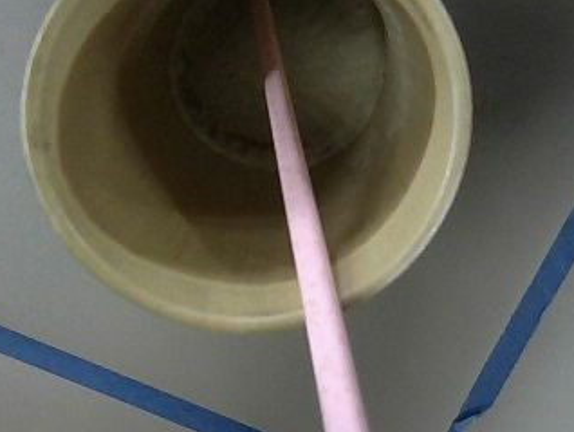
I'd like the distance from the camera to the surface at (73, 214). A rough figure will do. 164 mm
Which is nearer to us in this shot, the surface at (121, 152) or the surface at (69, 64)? the surface at (69, 64)
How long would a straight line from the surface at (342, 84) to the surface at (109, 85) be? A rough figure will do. 93 mm
